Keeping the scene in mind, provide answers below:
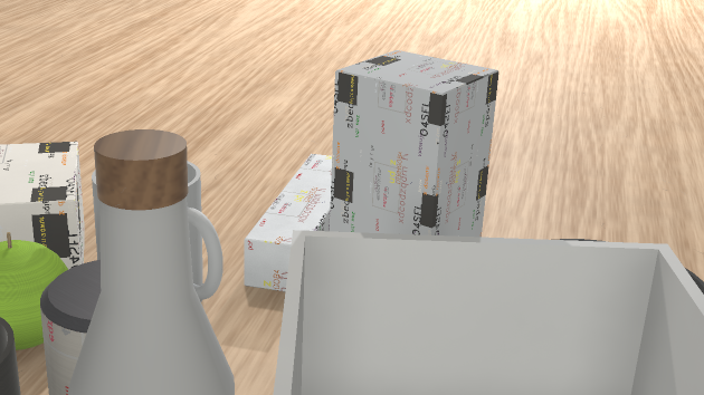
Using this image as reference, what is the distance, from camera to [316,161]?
0.845 m

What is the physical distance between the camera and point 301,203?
0.756 meters

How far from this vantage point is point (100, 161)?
0.992ft

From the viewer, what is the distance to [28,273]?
23.01 inches

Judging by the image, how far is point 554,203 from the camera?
2.887 ft

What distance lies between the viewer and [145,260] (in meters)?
0.311

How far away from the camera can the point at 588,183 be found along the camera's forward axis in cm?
92.9

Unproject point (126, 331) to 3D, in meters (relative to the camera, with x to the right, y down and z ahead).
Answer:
(-0.075, 0.045, 0.318)

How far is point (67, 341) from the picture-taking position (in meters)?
0.444

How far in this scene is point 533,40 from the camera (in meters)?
1.462

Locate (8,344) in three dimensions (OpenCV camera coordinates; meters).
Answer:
(-0.165, 0.071, 0.454)

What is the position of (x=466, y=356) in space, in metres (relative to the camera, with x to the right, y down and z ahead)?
(0.064, 0.089, 0.541)
